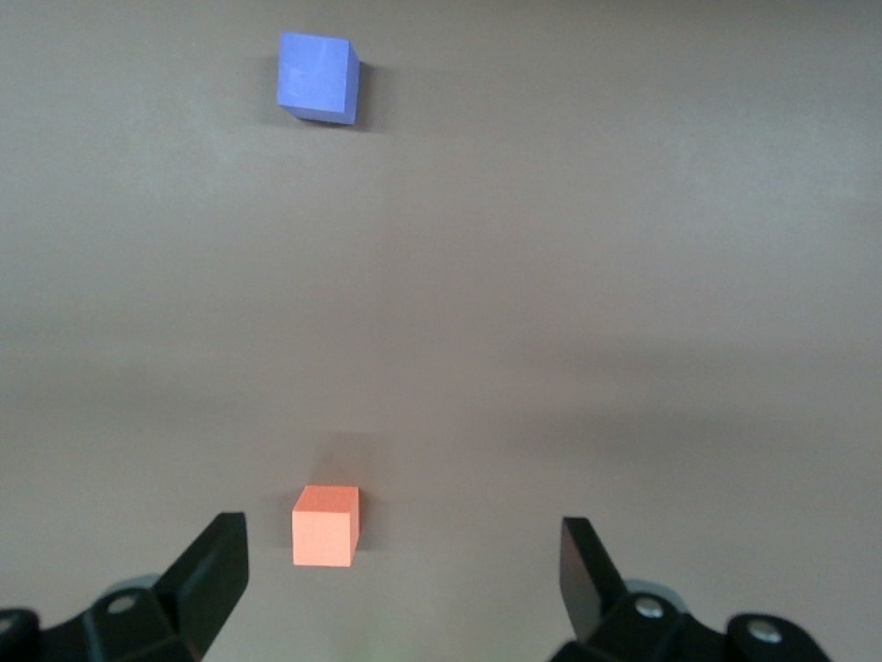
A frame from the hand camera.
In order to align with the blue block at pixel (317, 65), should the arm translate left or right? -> left
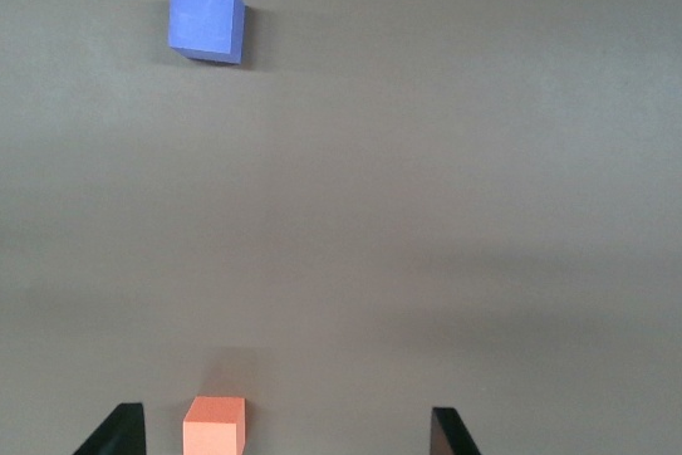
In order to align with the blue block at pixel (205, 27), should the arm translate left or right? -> left
